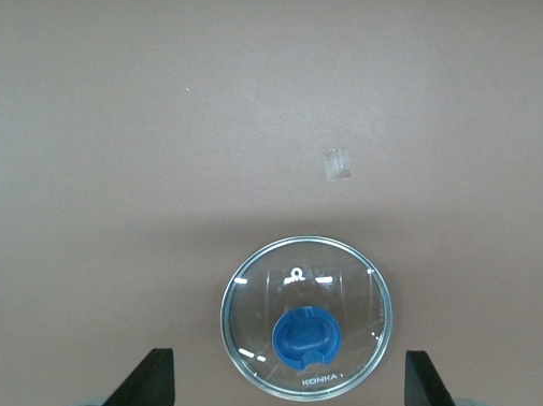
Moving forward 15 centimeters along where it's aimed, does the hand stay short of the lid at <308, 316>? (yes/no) Yes
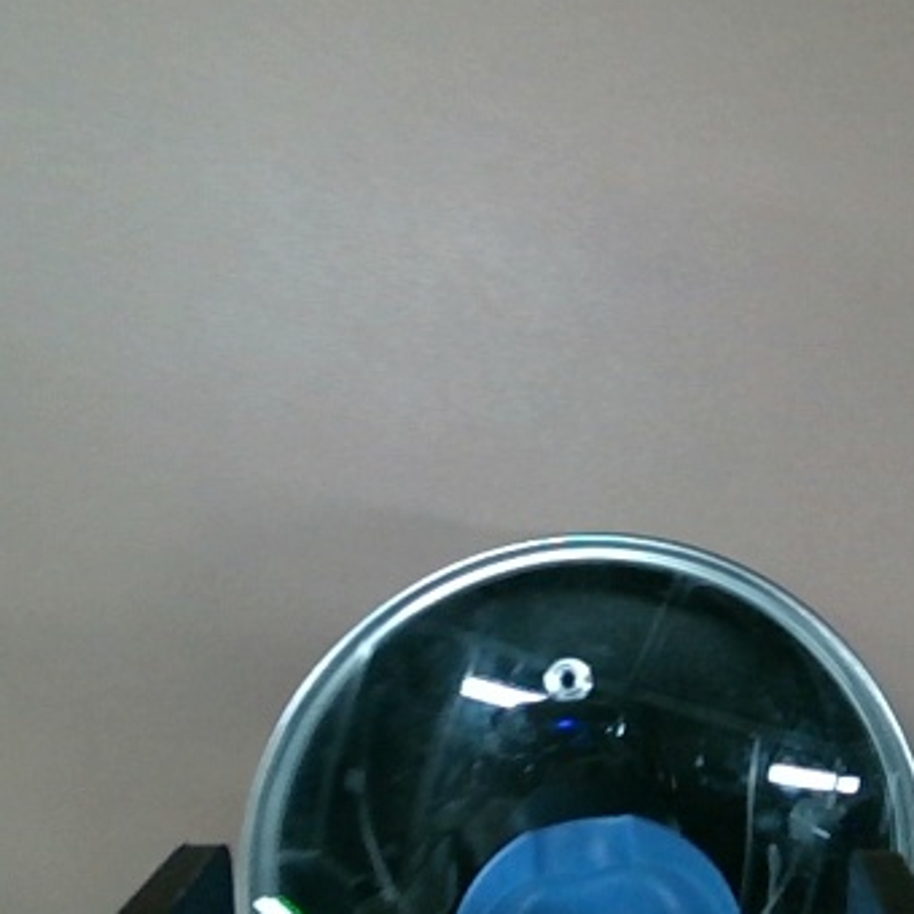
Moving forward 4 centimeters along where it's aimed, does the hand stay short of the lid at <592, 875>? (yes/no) Yes
